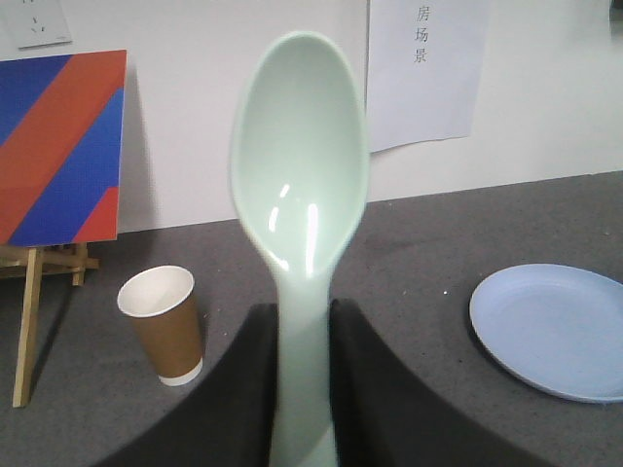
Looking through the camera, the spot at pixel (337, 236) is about fourteen centimetres away.
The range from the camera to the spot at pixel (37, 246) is sixty-seven centimetres.
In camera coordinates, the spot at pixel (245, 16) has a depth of seventy-eight centimetres.
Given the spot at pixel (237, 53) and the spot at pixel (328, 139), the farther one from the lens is the spot at pixel (237, 53).
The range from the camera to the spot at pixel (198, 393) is eight centimetres.
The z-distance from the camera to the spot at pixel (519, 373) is fifty-six centimetres.
